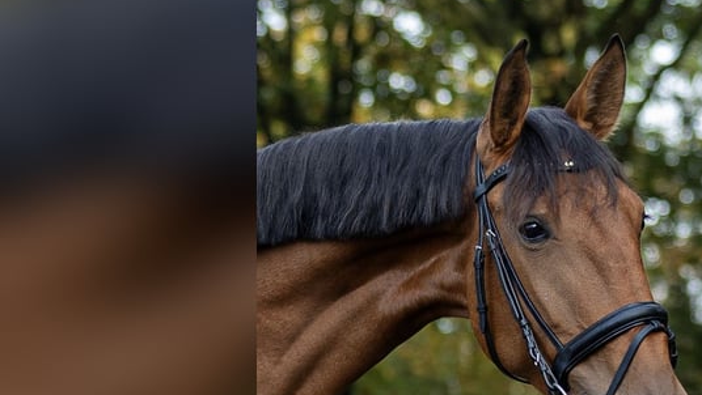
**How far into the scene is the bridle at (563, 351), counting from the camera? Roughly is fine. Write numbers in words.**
Two hundred fifty centimetres

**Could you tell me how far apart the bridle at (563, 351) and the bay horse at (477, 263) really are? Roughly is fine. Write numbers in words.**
Twenty-two centimetres

